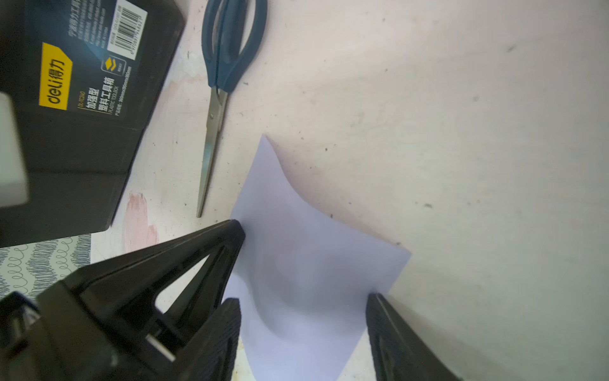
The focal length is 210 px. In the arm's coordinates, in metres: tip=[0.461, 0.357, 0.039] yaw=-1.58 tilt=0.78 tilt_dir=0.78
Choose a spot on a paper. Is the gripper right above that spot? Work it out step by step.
Paper: at (309, 269)
Going straight down, the gripper lands at: (326, 291)
Error right in the picture ≈ -0.011 m
Error up in the picture ≈ 0.009 m
Picture right, in the arm's axes = (cos(yaw), sin(yaw)) = (cos(-1.58), sin(-1.58)) = (-0.009, -1.000)
Picture up, in the arm's axes = (-sin(yaw), cos(yaw)) = (1.000, -0.009)
Move = error right · picture right + error up · picture up = -0.011 · (-0.009, -1.000) + 0.009 · (1.000, -0.009) = (0.009, 0.011) m
Target = tip + move = (0.461, 0.357) + (0.009, 0.011) = (0.470, 0.368) m
Distance to move = √(0.009² + 0.011²) = 0.014 m
Lined up (within 0.02 m)? 0.014 < 0.02, so yes
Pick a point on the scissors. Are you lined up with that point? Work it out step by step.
Scissors: at (227, 64)
Going straight down, the gripper lands at: (326, 291)
Error right in the picture ≈ -0.073 m
Error up in the picture ≈ 0.133 m
Picture right, in the arm's axes = (cos(yaw), sin(yaw)) = (cos(-1.58), sin(-1.58)) = (-0.009, -1.000)
Picture up, in the arm's axes = (-sin(yaw), cos(yaw)) = (1.000, -0.009)
Move = error right · picture right + error up · picture up = -0.073 · (-0.009, -1.000) + 0.133 · (1.000, -0.009) = (0.134, 0.072) m
Target = tip + move = (0.461, 0.357) + (0.134, 0.072) = (0.595, 0.429) m
Distance to move = √(0.134² + 0.072²) = 0.152 m
Lined up (within 0.02 m)? 0.152 ≥ 0.02, so no
